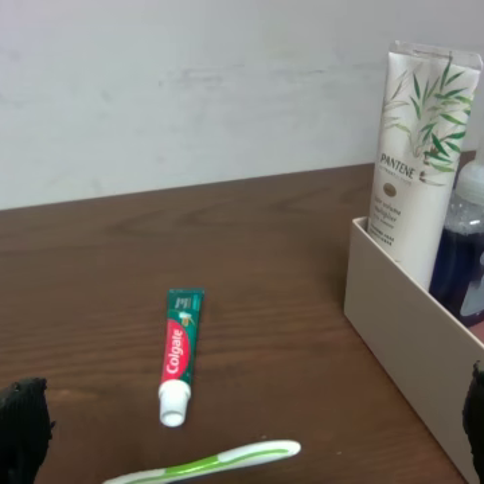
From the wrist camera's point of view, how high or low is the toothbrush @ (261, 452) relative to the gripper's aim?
Move 154 millimetres down.
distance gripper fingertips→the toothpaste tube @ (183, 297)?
297 millimetres in a straight line.
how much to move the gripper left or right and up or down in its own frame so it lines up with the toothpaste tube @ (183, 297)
Go 58 millimetres left and 141 millimetres down.
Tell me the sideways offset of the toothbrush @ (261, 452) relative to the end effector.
Estimate: 8 millimetres right.
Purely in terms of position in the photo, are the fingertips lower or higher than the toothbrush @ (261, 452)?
The fingertips are higher in the photo.
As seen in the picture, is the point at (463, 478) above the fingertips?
No.
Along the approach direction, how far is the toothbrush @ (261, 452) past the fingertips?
107 millimetres more.
